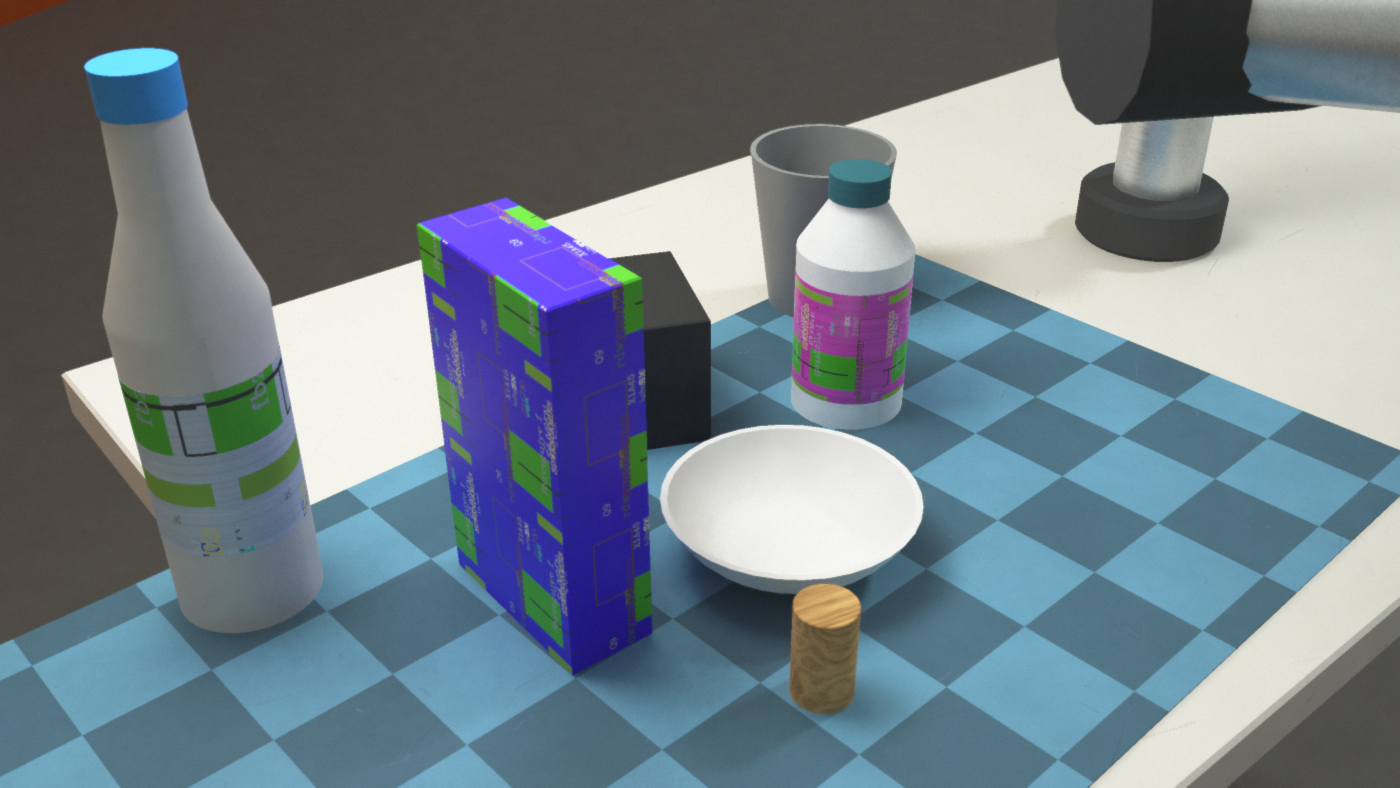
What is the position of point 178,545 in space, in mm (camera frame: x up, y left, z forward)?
(-60, 208, 534)

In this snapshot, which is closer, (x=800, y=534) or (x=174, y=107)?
(x=174, y=107)

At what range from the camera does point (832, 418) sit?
68.1 centimetres

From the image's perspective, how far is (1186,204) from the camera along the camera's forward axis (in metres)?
0.840

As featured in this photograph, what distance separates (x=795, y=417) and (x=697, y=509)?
0.110 meters

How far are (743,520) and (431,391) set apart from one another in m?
0.205

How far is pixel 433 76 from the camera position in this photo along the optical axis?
3.663m

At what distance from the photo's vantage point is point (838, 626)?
49.0 centimetres

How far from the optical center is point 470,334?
0.499 meters

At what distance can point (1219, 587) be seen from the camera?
0.576 metres

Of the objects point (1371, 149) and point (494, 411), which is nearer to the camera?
point (494, 411)

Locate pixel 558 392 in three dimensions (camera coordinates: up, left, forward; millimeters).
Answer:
(1, 49, 463)

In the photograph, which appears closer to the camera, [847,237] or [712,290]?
[847,237]

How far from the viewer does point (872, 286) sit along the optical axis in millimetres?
641

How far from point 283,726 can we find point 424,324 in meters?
0.321

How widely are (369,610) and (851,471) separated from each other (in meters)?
0.224

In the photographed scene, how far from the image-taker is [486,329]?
486 millimetres
